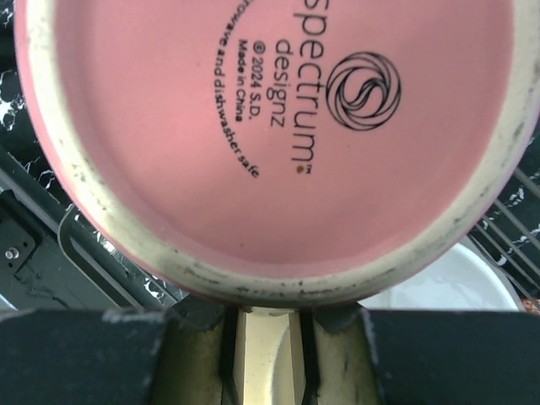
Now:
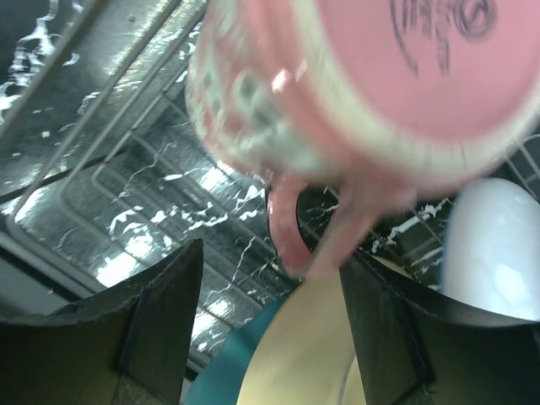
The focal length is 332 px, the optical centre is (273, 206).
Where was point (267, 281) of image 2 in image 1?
hidden
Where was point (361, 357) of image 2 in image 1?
on the gripper
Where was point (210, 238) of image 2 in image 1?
hidden
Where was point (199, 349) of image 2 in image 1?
hidden
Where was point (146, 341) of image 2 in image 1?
on the gripper
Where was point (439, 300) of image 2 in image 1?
on the gripper
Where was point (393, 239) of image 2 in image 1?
hidden
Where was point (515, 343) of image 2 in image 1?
on the gripper
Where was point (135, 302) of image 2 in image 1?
on the gripper
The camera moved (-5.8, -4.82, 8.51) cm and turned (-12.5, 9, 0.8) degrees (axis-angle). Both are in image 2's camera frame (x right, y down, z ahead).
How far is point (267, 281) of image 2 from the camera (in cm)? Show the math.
Same point in image 1: hidden, so can't triangulate
Estimated depth ≈ 27.7 cm
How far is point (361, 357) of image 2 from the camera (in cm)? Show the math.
Same point in image 1: it moves with the camera, so can't triangulate
Estimated depth ≈ 11.4 cm
